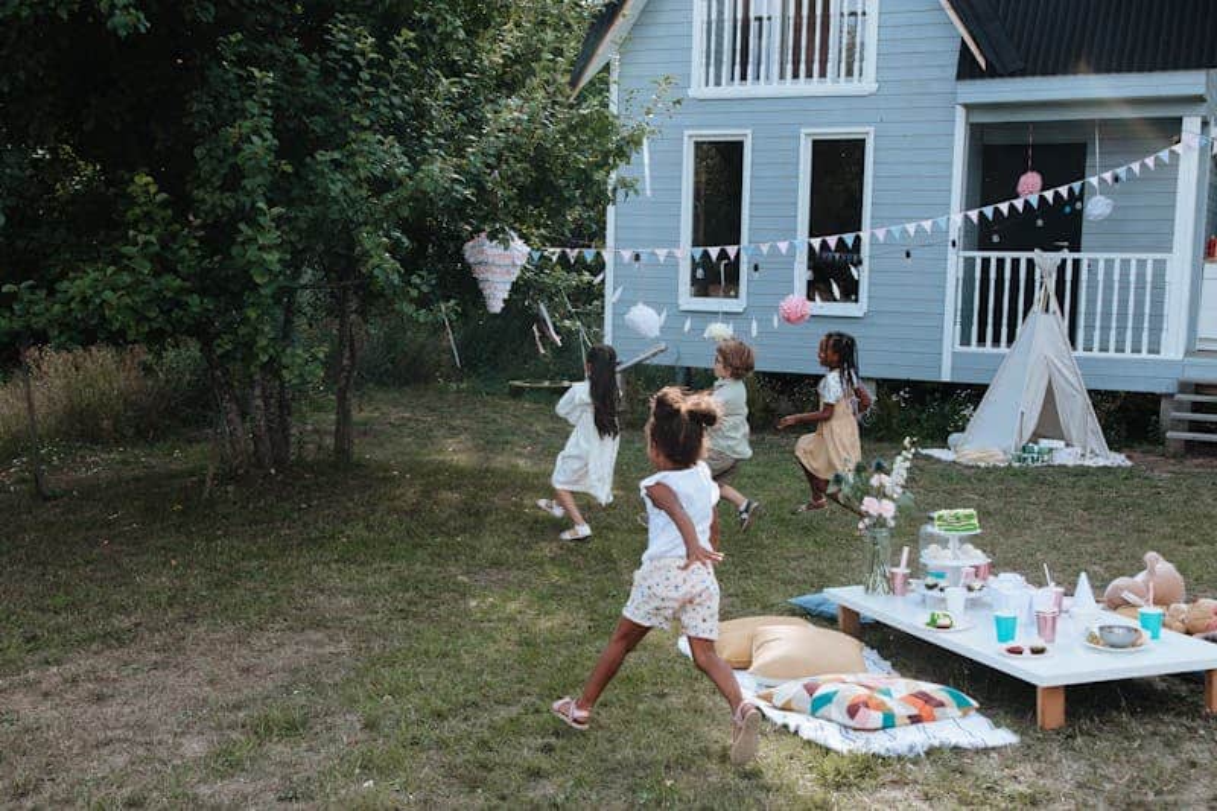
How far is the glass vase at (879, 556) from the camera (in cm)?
576.6
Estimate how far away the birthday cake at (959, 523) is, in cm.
579.7
